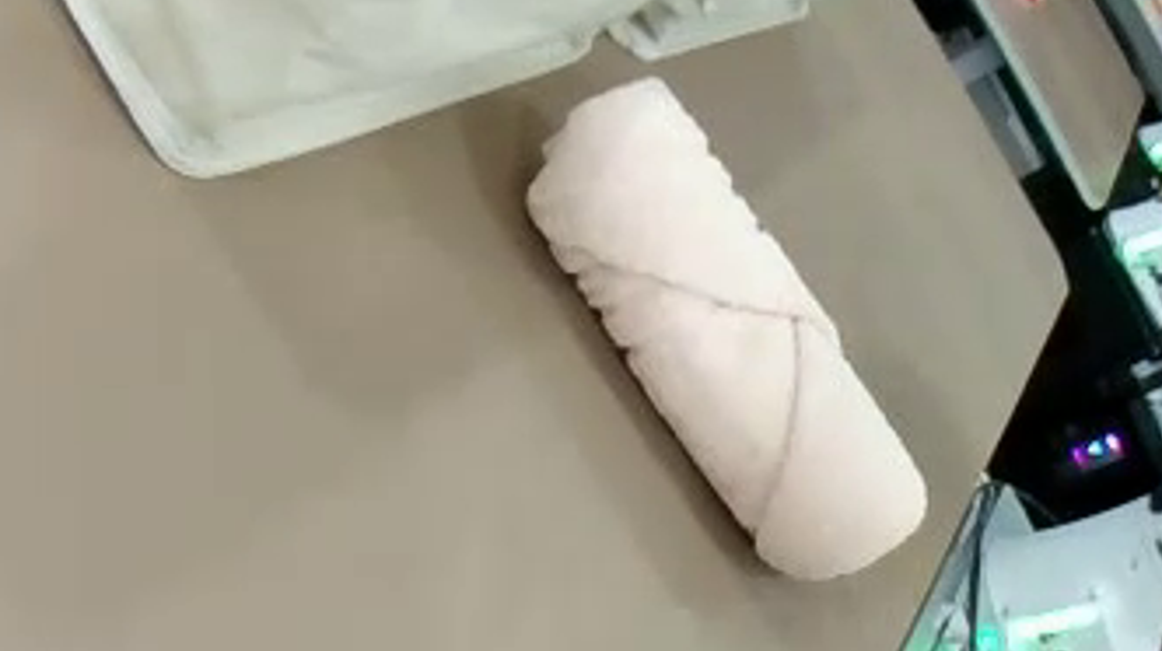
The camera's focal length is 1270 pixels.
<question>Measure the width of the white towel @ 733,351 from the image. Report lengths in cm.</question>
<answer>Just about 7.6 cm.</answer>
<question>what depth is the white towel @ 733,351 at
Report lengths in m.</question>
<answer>I'd say 0.487 m.</answer>
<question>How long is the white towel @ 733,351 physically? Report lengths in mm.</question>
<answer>close to 210 mm</answer>
